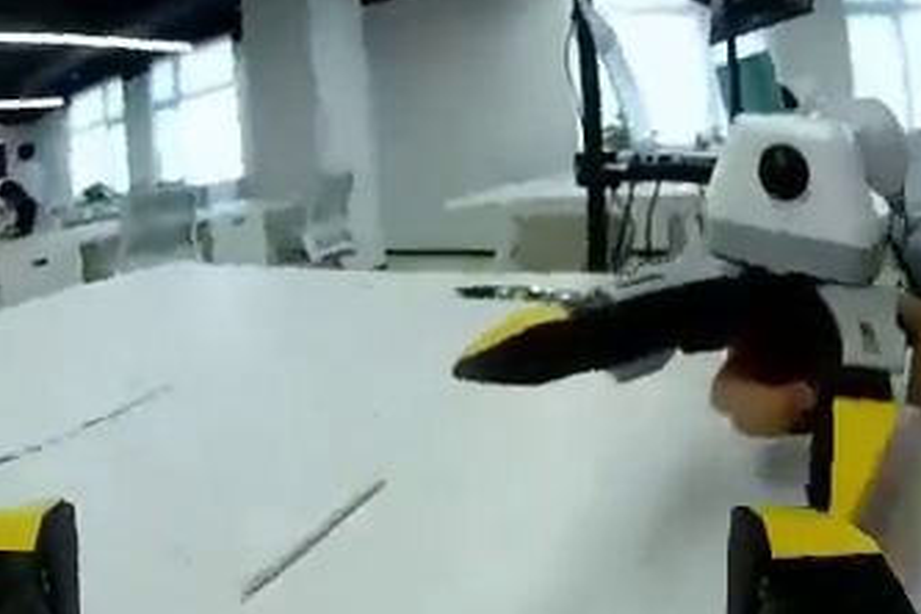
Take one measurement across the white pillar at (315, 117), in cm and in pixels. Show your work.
Real size ≈ 104.4 cm
Endpoints: (246, 123), (370, 113)
Apparent size = sqrt((370 - 246)^2 + (123 - 113)^2) = 124 px
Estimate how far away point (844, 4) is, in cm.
315.6
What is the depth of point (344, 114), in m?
4.659
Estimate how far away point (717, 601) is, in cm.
17.2
